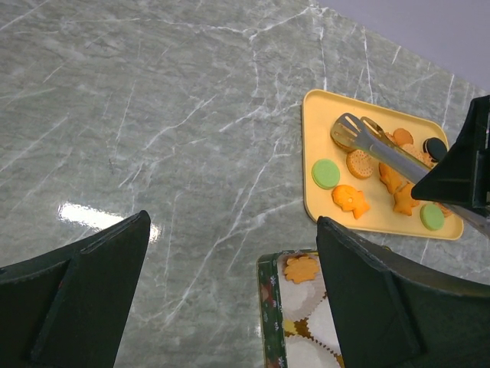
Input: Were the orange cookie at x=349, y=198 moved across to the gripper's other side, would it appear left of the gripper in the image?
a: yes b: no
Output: a
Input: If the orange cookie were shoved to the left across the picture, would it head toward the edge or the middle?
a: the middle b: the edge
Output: a
